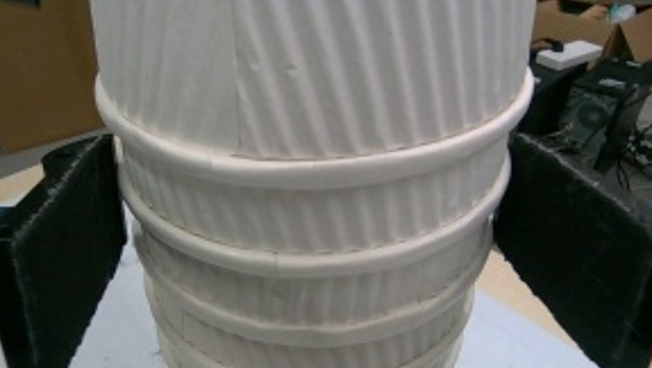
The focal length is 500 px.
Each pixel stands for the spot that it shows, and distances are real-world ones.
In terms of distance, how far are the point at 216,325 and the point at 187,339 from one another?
0.015m

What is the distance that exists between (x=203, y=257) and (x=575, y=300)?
64 mm

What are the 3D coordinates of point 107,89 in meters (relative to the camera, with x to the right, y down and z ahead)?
(-0.034, -0.015, 0.074)

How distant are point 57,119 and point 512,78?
206.7 centimetres

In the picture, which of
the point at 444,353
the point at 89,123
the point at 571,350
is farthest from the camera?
the point at 89,123

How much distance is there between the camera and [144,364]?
37.0cm

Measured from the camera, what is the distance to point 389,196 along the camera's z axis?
0.068m

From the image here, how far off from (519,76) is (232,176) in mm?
44

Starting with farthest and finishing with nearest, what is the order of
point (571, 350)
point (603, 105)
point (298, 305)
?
point (603, 105) → point (571, 350) → point (298, 305)

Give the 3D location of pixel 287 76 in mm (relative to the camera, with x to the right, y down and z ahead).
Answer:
(-5, -12, 57)

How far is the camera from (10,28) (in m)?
1.580

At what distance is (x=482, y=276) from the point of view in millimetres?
467

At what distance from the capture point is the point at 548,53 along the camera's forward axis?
5.436 ft

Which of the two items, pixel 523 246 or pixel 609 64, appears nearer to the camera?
pixel 523 246

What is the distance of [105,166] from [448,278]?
0.068m

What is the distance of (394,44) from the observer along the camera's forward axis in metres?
0.058

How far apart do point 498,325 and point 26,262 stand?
41.3 centimetres

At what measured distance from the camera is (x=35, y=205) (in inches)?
2.78

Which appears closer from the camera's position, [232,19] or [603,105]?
[232,19]

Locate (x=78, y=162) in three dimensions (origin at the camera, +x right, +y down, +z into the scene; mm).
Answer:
(-44, -4, 84)

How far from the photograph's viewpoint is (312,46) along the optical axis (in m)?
0.056

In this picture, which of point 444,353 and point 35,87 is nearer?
point 444,353

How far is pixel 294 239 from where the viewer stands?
0.227 ft
